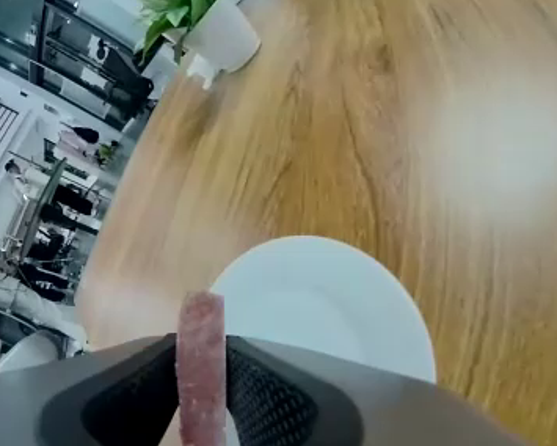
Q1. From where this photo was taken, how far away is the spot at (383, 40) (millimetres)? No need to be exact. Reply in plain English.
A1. The distance between the lens and the spot at (383, 40) is 186 mm.

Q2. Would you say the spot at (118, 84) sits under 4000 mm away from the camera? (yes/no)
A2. yes

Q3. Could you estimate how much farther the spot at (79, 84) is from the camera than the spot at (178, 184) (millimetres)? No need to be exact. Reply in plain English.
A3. The front-to-back separation from the spot at (178, 184) back to the spot at (79, 84) is 2990 mm.

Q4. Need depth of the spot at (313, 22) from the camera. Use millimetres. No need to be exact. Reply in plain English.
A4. The spot at (313, 22) has a depth from the camera of 271 mm.

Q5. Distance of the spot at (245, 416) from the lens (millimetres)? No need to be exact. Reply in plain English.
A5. In camera coordinates, the spot at (245, 416) has a depth of 79 mm.

